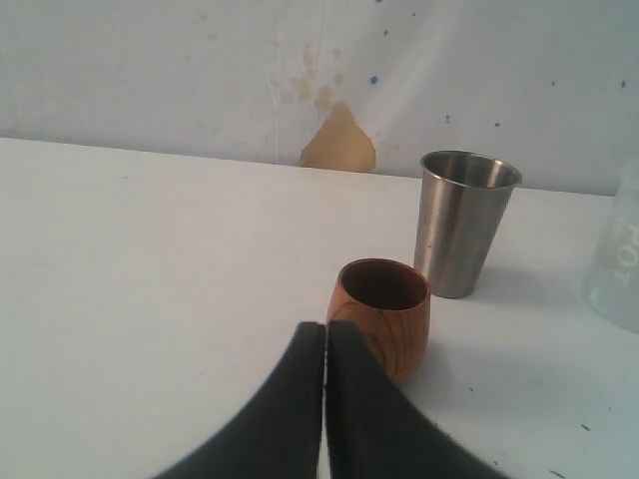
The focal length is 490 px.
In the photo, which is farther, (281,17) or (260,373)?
(281,17)

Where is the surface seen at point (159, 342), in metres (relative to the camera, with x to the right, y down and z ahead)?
(-0.125, 0.098, 0.389)

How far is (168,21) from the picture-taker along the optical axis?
665 mm

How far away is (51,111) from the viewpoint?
73.0cm

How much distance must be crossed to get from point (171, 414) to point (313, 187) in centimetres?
41.2

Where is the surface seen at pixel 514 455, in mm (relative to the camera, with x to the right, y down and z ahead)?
(129, 155, 324)

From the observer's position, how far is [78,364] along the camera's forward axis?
0.361 meters

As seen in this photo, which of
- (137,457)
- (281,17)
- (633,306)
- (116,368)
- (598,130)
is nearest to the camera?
(137,457)

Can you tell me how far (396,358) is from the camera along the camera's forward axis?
329mm

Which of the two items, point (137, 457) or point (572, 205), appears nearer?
point (137, 457)

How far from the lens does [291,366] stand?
3.60 inches

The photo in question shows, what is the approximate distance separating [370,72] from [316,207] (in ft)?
0.708

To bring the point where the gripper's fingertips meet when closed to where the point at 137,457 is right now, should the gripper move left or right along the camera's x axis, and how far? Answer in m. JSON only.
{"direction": "left", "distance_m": 0.111}

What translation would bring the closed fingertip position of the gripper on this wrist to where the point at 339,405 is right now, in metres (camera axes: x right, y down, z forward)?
(0.002, 0.001, -0.033)

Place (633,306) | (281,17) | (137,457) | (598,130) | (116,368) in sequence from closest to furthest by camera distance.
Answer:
(137,457)
(116,368)
(633,306)
(281,17)
(598,130)

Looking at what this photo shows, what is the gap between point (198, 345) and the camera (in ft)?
1.278

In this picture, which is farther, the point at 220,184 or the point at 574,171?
the point at 574,171

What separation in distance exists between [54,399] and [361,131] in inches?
21.08

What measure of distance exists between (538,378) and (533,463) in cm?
8.4

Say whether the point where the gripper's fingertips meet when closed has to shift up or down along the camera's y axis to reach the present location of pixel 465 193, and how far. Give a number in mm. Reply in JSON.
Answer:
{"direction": "up", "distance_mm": 52}

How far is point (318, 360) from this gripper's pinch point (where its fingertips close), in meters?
0.026

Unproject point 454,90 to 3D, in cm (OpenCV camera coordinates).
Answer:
(19.6, -18.2, 70.6)

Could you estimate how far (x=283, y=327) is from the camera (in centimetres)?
41.7

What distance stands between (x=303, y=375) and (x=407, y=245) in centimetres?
48.5

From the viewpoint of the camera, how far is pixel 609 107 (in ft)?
2.342

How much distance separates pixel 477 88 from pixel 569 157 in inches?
7.36

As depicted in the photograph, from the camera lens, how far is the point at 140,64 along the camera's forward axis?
693mm
